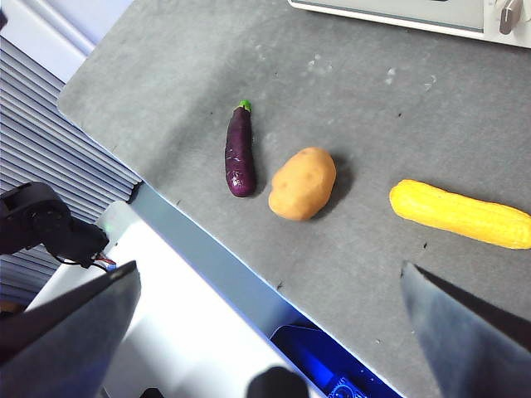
<question>In the gripper frame, how far must I translate up or down so I'm aligned with the oven at pixel <414, 12>?</question>
<answer>Up by 0.115 meters.</answer>
<question>In this wrist-cam shot, is the oven at pixel <414, 12> right of the fingers?</question>
<answer>Yep.</answer>
<question>Gripper needs to go left or right to reach the potato at pixel <304, 182>?</question>
<answer>Right.</answer>
<question>How far forward is the oven at pixel <414, 12>, measured from the fingertips along where the gripper points?</question>
<answer>0.366 meters.</answer>
<question>What's the approach-axis offset to the potato at pixel <304, 182> from the fingertips?</question>
<answer>0.266 meters.</answer>
